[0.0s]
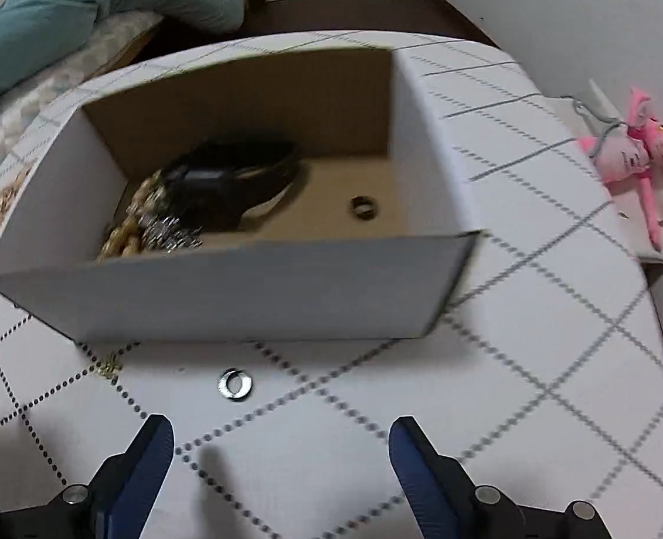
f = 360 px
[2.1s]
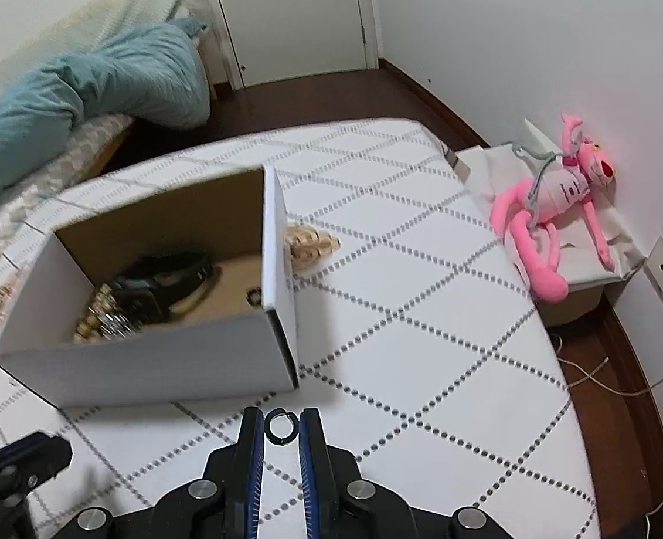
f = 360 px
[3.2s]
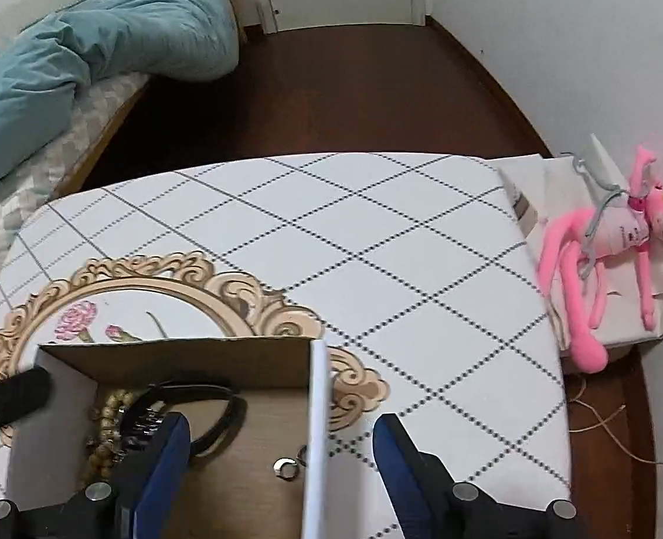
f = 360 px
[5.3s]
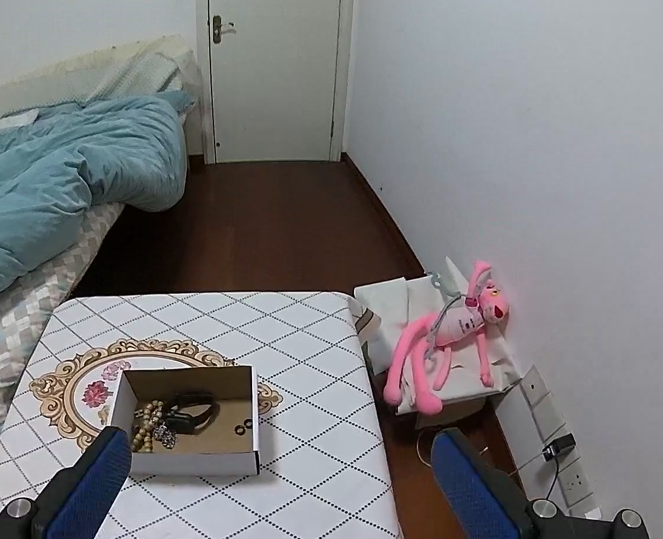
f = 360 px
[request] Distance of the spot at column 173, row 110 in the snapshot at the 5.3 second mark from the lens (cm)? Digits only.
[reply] 158.5
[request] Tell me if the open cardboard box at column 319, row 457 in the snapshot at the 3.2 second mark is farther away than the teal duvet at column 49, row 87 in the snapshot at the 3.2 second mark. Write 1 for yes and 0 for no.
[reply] 0
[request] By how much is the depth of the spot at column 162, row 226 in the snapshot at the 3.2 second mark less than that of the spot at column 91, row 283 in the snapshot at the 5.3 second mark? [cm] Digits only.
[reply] 95.8
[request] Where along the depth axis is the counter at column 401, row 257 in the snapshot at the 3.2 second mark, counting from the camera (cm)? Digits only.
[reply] 26.8
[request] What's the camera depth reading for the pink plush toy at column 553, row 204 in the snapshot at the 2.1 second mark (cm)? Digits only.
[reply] 62.7
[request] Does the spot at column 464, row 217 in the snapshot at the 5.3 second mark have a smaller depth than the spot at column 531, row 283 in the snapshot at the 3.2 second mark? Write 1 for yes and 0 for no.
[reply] 0
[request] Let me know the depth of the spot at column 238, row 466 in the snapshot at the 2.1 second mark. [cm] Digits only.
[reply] 7.5
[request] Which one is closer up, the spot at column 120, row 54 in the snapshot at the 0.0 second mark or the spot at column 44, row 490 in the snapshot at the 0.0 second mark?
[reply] spot at column 44, row 490 in the snapshot at the 0.0 second mark
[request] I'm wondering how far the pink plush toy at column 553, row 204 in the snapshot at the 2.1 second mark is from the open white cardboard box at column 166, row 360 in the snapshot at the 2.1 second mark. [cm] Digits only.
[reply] 73.3
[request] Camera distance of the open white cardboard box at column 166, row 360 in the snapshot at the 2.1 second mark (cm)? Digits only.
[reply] 15.5
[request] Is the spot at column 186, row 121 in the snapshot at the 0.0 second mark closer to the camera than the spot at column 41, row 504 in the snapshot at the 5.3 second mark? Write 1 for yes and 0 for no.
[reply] 0
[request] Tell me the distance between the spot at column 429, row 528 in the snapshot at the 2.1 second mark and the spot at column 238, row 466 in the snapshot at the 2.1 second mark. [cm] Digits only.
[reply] 4.7
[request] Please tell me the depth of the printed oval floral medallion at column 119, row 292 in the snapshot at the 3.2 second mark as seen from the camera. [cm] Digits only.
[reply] 26.9
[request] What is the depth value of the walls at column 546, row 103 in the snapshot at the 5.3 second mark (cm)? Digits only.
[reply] 66.6
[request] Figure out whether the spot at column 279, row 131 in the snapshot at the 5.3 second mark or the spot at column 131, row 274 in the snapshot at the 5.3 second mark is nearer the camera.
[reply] spot at column 131, row 274 in the snapshot at the 5.3 second mark
